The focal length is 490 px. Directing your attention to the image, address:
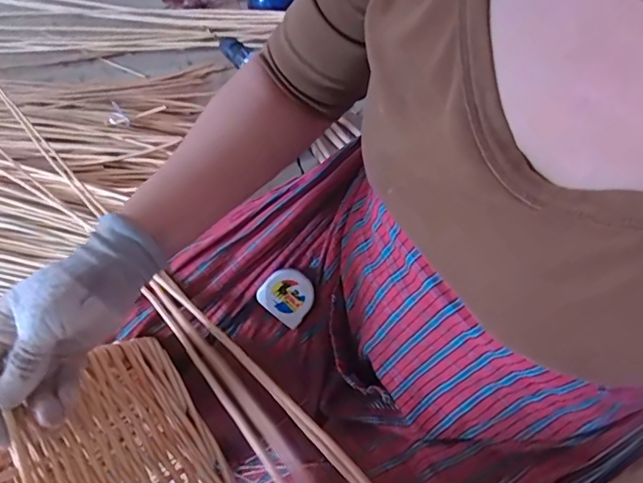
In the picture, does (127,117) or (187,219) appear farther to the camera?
(127,117)

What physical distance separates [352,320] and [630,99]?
328 mm

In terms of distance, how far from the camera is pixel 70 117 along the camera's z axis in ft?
3.125

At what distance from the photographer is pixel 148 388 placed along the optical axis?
471mm

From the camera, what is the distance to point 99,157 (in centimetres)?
93.2

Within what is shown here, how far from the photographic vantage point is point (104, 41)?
42.65 inches

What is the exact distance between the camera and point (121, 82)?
3.444 feet

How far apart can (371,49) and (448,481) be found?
352mm

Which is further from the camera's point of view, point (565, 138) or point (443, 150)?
point (443, 150)

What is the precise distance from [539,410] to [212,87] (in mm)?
917

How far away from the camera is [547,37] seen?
209 mm

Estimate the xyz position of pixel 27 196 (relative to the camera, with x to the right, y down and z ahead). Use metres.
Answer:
(-0.518, -0.080, 0.871)

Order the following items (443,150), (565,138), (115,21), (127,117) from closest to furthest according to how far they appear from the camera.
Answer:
(565,138) < (443,150) < (127,117) < (115,21)

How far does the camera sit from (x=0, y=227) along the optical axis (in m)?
0.848

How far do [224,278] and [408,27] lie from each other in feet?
1.063

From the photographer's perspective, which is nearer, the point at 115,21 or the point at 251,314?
the point at 251,314

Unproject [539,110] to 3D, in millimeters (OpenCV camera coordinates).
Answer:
(97, -58, 220)

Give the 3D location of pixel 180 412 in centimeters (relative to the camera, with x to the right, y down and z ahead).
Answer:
(-13.5, 16.4, 47.5)

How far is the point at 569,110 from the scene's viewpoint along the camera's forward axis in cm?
20.7

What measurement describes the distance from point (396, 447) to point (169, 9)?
106.0 centimetres

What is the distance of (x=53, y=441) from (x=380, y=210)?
0.319 m

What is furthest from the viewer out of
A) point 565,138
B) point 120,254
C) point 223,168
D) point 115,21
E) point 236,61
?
point 115,21

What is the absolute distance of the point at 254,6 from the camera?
1.085 metres
